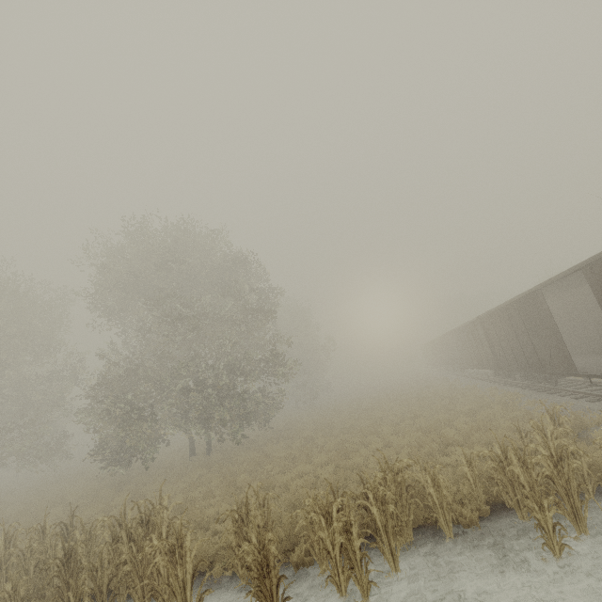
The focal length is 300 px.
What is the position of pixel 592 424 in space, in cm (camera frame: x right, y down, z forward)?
(933, 396, 965)

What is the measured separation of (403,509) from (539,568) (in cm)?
242

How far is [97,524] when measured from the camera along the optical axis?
728 centimetres

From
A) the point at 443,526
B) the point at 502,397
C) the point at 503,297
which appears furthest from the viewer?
the point at 503,297

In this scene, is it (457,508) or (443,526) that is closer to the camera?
(443,526)

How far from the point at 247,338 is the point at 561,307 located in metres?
20.0

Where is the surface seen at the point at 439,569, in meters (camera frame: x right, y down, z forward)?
(2.67, 5.16, 5.79)

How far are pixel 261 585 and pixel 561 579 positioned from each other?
17.1 feet

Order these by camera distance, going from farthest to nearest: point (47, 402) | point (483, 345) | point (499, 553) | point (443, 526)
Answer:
point (47, 402) → point (483, 345) → point (443, 526) → point (499, 553)

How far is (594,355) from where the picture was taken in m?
15.3

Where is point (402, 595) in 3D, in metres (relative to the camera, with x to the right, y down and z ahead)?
(1.82, 5.30, 5.41)

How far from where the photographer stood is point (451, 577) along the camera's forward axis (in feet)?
18.2

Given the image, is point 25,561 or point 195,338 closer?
point 25,561

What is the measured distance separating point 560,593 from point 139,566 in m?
7.95

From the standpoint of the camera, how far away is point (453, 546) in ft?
20.7

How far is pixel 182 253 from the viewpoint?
70.0 ft

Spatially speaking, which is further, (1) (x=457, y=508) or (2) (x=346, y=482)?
(2) (x=346, y=482)

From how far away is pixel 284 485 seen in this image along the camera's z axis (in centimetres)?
1109

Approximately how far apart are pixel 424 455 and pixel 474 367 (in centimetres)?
1679

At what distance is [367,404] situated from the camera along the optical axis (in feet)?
92.1

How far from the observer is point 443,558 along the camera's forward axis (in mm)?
6059
